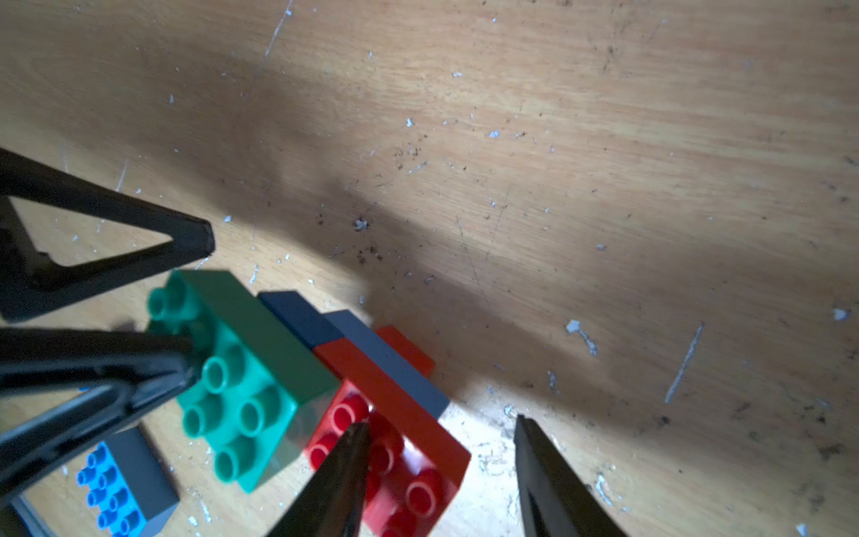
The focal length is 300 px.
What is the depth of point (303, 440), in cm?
9.3
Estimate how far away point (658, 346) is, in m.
0.119
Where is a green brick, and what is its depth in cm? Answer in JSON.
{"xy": [257, 401], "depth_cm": 7.9}
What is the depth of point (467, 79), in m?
0.149
